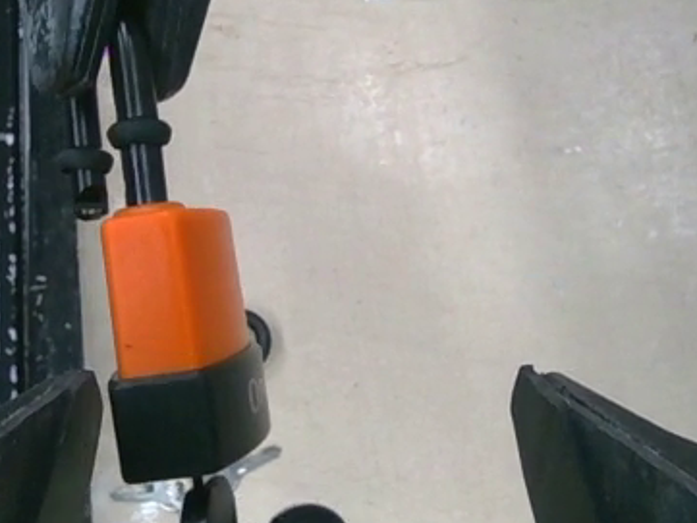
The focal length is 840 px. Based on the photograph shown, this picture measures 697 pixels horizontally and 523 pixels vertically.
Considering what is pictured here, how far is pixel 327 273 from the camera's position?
1.391ft

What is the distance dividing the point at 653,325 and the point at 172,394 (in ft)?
1.05

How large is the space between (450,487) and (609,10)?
0.26m

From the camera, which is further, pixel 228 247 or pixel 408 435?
pixel 408 435

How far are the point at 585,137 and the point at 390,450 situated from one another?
7.24 inches

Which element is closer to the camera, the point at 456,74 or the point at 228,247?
the point at 228,247

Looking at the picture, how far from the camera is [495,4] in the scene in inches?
17.71

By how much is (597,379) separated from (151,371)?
1.008 ft

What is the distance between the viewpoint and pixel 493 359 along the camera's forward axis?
1.332ft

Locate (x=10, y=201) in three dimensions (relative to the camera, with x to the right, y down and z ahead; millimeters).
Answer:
(-184, -33, 447)

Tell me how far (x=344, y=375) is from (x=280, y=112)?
0.472ft

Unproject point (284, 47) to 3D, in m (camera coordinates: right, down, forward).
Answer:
(-0.036, -0.119, 0.456)

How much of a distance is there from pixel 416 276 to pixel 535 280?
2.28 inches

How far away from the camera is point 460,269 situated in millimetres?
418

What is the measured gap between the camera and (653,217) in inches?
16.32

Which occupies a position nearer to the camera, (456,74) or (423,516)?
(423,516)

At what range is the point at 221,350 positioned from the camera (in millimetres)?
137

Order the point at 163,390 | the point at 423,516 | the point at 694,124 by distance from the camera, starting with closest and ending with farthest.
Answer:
the point at 163,390 < the point at 423,516 < the point at 694,124

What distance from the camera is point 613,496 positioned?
0.12m

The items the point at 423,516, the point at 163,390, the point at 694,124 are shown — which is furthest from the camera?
the point at 694,124

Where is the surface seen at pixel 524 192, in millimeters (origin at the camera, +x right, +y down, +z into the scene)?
(88, -35, 424)

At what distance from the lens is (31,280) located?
1.438ft

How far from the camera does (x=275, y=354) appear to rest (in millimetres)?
417
